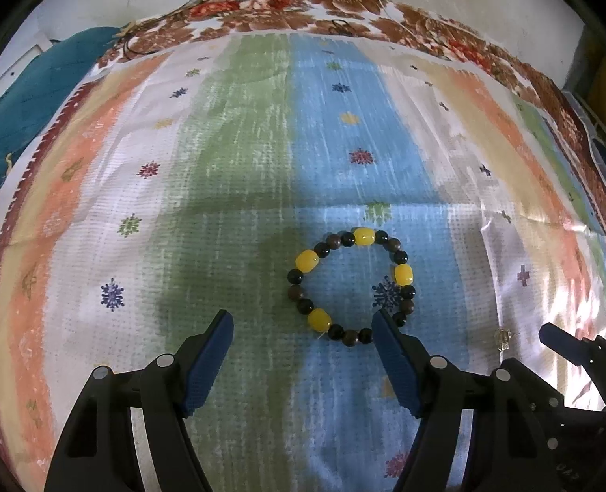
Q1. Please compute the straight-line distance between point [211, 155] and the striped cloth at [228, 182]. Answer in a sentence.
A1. The distance is about 3.7 cm.

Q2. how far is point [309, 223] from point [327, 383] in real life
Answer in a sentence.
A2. It's about 10.1 cm.

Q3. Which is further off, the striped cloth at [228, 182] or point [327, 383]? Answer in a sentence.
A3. The more distant is the striped cloth at [228, 182].

